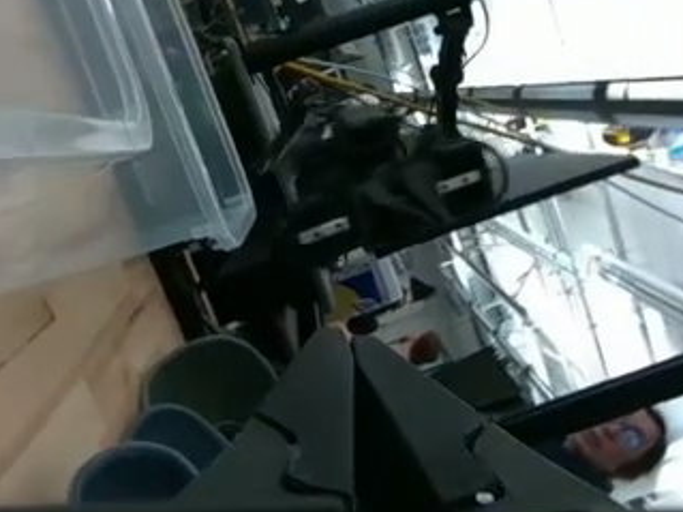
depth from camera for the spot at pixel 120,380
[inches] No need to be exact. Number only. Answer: 16
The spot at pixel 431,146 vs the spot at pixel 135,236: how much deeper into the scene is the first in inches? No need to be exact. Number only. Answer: 11
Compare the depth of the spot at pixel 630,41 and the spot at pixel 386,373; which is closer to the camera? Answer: spot at pixel 386,373
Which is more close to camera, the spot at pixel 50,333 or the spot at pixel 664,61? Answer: spot at pixel 50,333
